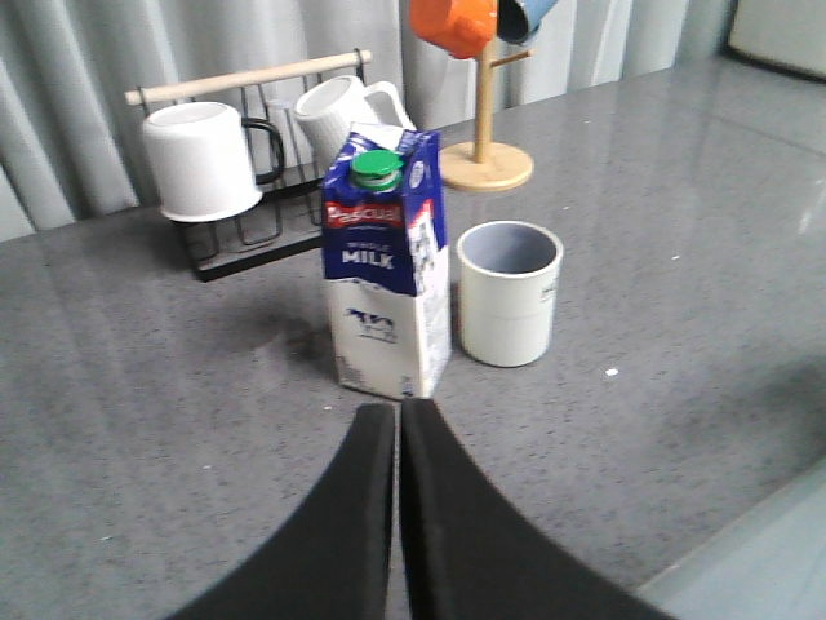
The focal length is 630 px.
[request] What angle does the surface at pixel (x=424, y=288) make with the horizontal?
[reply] 88°.
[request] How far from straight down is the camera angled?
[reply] 51°.
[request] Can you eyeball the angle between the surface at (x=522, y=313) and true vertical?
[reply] 3°.
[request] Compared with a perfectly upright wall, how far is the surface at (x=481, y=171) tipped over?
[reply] 89°.
